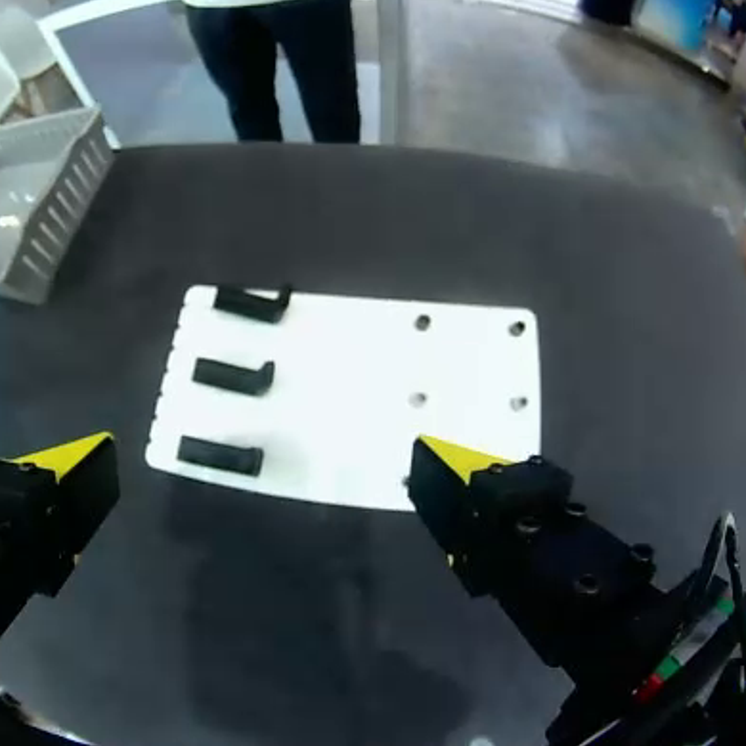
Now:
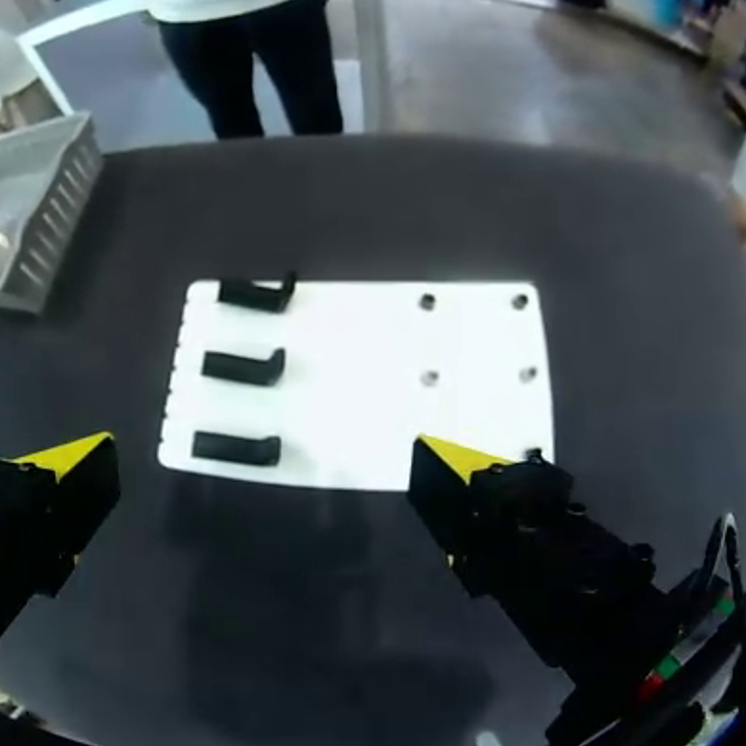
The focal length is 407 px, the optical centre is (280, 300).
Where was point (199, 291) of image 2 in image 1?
[196, 296]
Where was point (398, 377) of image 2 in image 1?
[387, 396]
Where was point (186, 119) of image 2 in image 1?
[205, 112]
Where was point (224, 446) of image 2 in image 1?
[209, 452]
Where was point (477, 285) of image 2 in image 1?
[474, 309]
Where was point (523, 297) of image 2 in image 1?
[520, 324]
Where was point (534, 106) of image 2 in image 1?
[553, 121]
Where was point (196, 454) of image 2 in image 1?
[181, 457]
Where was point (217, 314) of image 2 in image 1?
[212, 320]
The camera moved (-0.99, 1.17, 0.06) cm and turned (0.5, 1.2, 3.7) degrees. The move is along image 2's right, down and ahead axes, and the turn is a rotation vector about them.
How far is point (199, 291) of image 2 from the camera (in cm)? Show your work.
Match in image 1: (196, 296)
Lens distortion: small
Corrected for the turn = (196, 296) rotated by (-0.5, -1.2, -3.7) degrees = (187, 305)
Disparity in y = 305 - 291 = 14 px
Pixels from centre = 305 - 300 = 5 px
Depth = (focal length · move down - pixels from centre · move ahead) / disparity = (407 · 1.17 - 5 · 0.06) / 14 = (476.19 - 0.3) / 14 = 475.89 / 14 = 34.0 cm
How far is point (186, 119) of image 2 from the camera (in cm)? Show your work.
Match in image 1: (205, 112)
Lens distortion: too large to triangulate
Estimated depth ≈ 154.3 cm
